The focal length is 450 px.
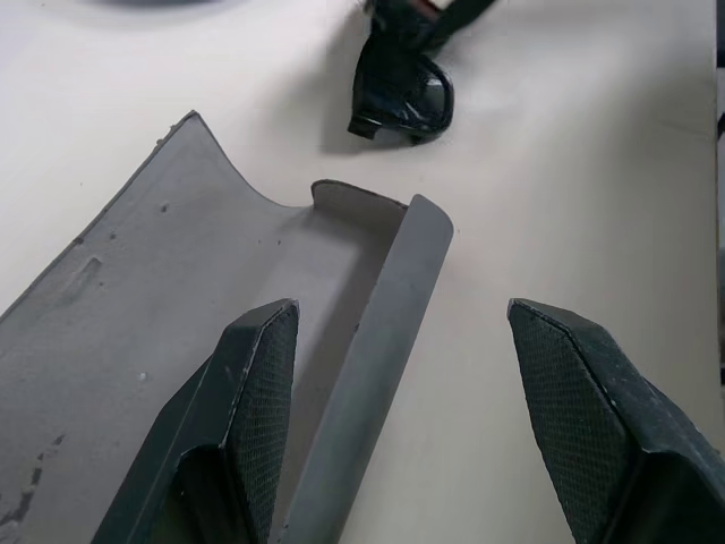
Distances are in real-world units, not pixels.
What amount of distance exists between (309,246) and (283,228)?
0.015m

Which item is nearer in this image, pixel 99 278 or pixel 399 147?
pixel 99 278

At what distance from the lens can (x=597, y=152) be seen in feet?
0.688

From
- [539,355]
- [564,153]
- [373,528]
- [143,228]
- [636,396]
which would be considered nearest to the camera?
[636,396]

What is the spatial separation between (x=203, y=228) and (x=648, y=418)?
0.165 meters

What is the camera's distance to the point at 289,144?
0.708ft

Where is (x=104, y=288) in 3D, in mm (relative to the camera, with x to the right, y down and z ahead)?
(-90, 5, 155)

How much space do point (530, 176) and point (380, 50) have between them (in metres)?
0.094

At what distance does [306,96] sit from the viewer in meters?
0.235

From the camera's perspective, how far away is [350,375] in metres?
0.124

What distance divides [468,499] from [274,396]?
8.1 centimetres

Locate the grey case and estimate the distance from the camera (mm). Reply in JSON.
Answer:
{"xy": [171, 296], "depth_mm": 168}

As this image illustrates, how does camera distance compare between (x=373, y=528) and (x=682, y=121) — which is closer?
(x=373, y=528)

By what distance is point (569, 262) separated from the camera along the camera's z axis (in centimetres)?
17.6

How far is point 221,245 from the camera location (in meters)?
0.183

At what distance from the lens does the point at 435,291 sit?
0.170m

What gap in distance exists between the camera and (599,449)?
65mm

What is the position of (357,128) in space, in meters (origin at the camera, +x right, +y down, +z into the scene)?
(-0.002, -0.068, 0.209)
